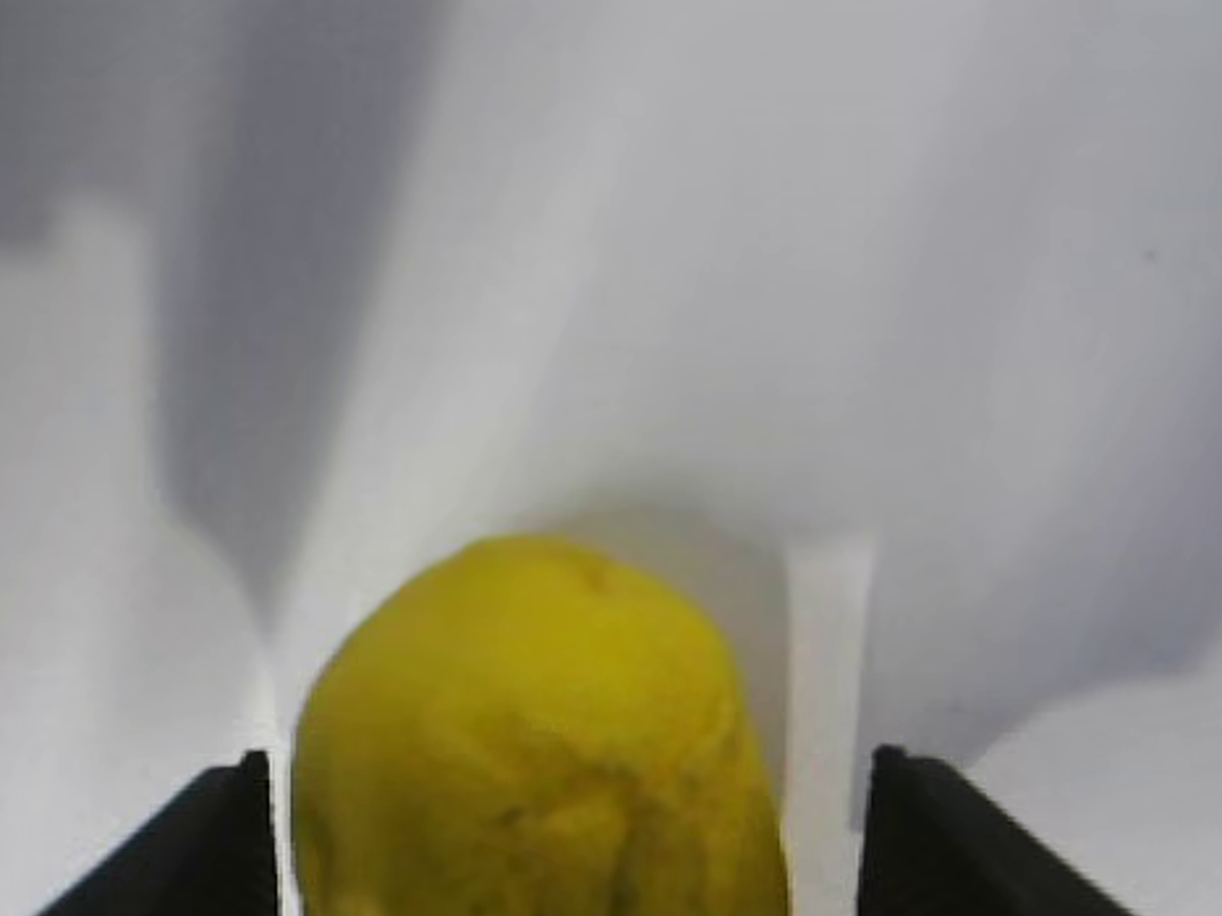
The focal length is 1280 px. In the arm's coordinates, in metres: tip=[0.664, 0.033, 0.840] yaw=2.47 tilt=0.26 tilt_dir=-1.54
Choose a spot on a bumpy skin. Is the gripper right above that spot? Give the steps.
Bumpy skin: at (545, 904)
Where the gripper would land: (561, 850)
Gap right in the image ≈ 0.000 m
Gap up in the image ≈ 0.003 m
Image right, in the arm's axes = (cos(yaw), sin(yaw)) = (cos(2.47), sin(2.47)) = (-0.783, 0.622)
Image up, in the arm's axes = (-sin(yaw), cos(yaw)) = (-0.622, -0.783)
Move = gap right × image right + gap up × image up = 0.000 × (-0.783, 0.622) + 0.003 × (-0.622, -0.783) = (-0.002, -0.002) m
Target = tip + move = (0.664, 0.033) + (-0.002, -0.002) = (0.662, 0.031) m
Distance to move = √((-0.002)² + (-0.002)²) = 0.003 m
Lined up (within 0.02 m)? 0.003 < 0.02, so yes
